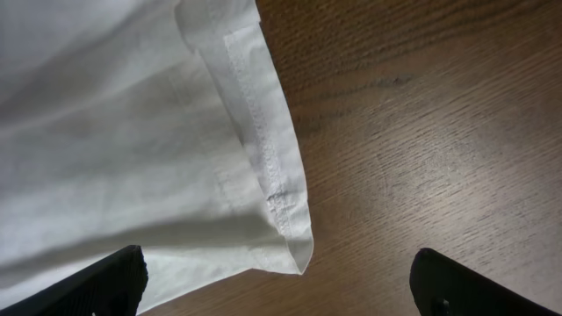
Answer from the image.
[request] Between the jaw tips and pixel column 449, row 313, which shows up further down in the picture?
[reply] pixel column 449, row 313
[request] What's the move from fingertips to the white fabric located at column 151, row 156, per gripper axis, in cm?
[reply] left: 7 centimetres / up: 1 centimetre / forward: 7 centimetres
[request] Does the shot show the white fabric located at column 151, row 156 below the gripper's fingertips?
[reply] no
